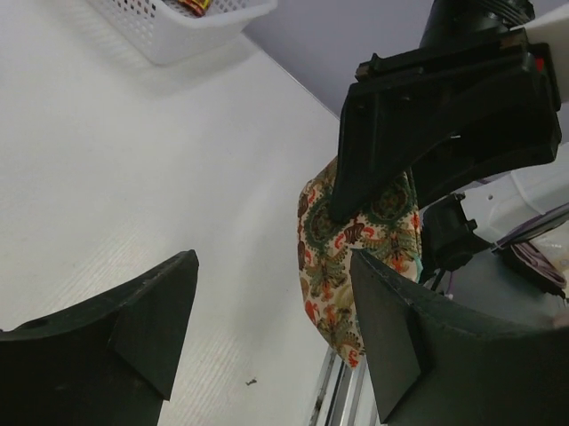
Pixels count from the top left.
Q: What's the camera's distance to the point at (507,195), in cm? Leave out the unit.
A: 41.3
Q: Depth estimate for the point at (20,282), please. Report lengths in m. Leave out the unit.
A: 0.278
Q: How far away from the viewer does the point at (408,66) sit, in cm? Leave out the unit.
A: 18.8
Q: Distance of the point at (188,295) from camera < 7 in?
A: yes
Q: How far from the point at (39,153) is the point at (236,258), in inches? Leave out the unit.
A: 8.8
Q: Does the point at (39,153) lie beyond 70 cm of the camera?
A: no
